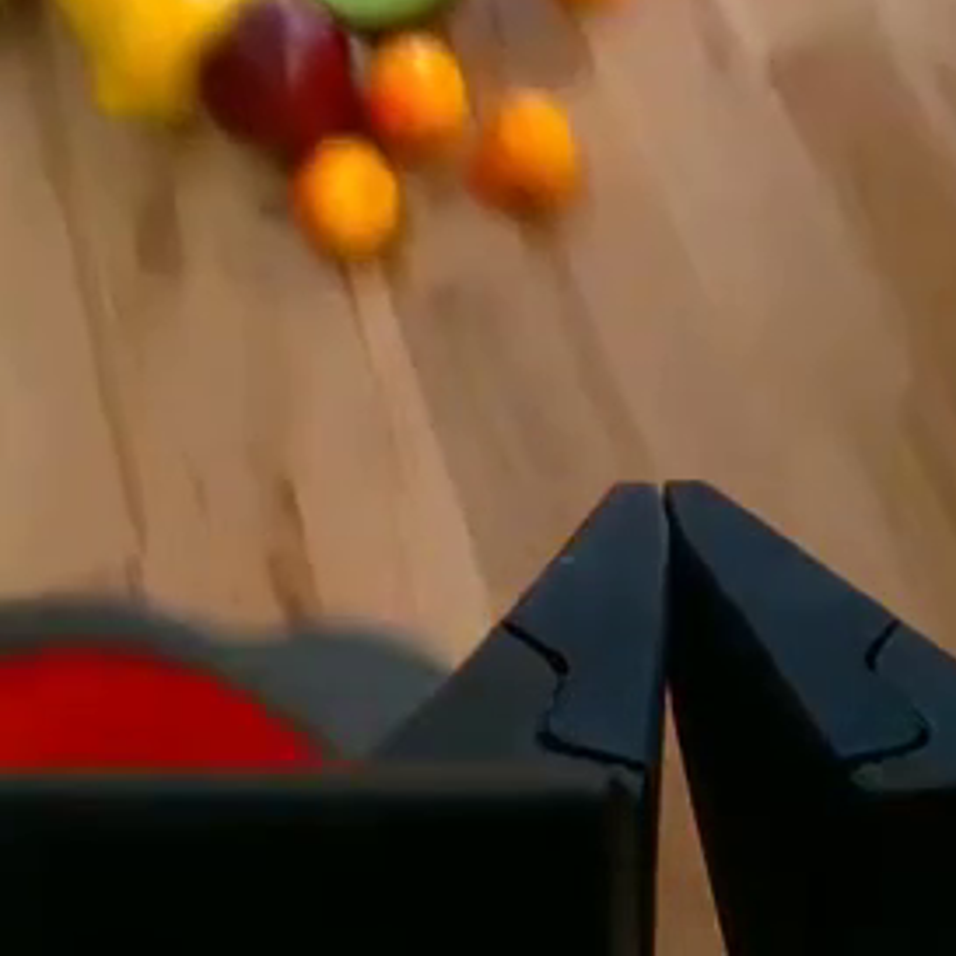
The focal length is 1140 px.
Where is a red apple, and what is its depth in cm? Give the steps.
Pixel: (278, 85)
Edge pixels: (229, 35), (350, 130)
Span in pixels = sqrt((350 - 229)^2 + (130 - 35)^2) = 154 px
Real span: about 4.5 cm
Distance from the camera = focal length * real span / span in pixels = 1140 * 4.5 / 154 = 33.3 cm
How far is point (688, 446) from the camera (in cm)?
30.8
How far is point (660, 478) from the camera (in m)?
0.306
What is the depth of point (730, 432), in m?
0.308
